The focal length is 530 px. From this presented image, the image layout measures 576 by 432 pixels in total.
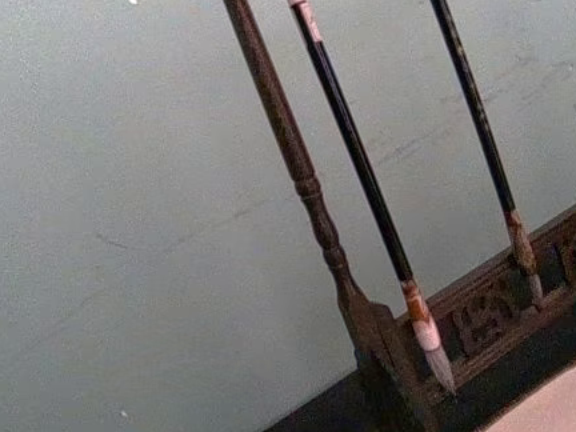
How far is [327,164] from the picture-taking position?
42.9 centimetres

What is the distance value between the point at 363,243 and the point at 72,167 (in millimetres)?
238

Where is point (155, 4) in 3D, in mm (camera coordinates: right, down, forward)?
(-93, -149, 366)

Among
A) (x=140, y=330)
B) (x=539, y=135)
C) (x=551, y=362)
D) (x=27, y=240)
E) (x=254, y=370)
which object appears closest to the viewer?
(x=551, y=362)

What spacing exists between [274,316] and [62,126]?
218mm

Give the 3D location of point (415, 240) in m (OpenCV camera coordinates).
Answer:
(0.114, 0.022, 0.469)

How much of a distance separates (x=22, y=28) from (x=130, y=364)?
0.251 metres

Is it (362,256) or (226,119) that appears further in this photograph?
(362,256)

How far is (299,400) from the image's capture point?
458 mm

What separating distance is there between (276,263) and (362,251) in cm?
7.7

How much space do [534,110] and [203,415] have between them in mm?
403

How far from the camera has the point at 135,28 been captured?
0.365m

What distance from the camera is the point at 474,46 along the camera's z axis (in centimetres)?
45.4

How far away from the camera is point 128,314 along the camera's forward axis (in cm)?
39.9

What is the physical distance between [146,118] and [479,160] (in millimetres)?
296

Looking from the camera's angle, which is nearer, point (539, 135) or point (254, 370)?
point (254, 370)

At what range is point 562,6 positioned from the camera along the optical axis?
47.7cm

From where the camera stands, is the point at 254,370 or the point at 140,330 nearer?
the point at 140,330

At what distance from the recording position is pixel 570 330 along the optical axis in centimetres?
34.4

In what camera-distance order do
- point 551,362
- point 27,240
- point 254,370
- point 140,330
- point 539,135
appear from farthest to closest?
point 539,135
point 254,370
point 140,330
point 27,240
point 551,362

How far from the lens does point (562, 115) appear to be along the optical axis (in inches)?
19.63

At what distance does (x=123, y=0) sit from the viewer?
0.359 meters

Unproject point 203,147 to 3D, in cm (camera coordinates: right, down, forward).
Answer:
(-6.3, -5.2, 39.4)
